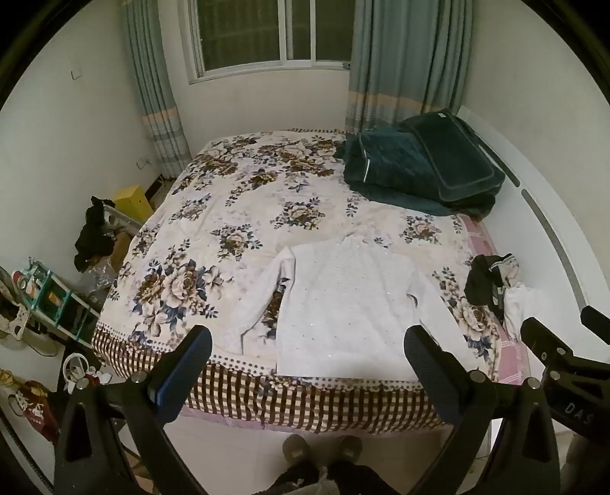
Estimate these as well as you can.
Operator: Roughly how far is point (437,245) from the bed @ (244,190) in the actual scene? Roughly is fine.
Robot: 947 mm
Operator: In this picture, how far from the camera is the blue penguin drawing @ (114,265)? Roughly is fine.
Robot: not in this picture
